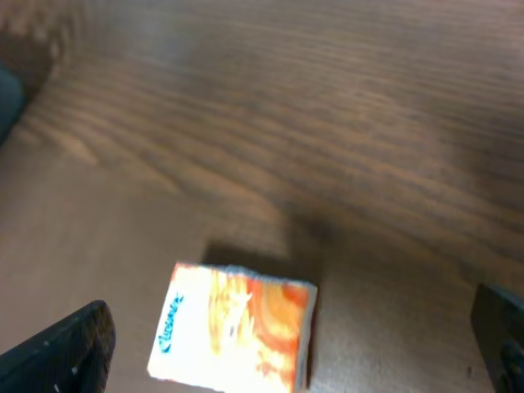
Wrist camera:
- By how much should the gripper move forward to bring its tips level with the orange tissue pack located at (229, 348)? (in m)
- Around 0.043 meters to go.
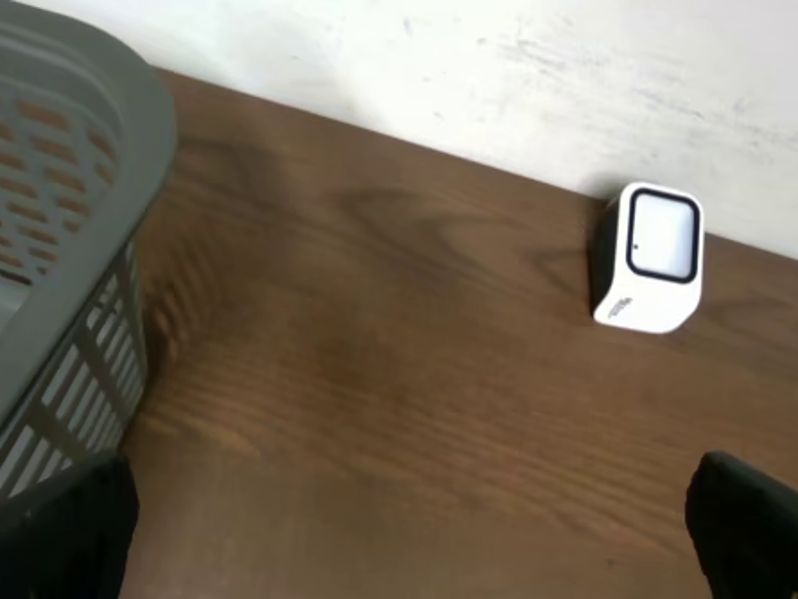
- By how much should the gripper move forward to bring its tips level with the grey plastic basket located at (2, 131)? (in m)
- Around 0.266 meters to go.
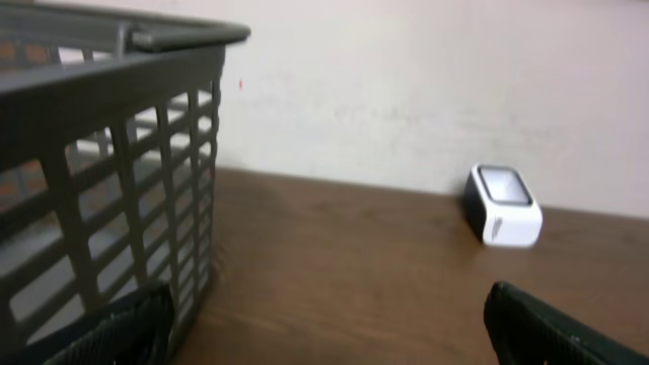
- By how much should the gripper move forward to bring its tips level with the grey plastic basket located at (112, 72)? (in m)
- Around 0.072 meters to go.
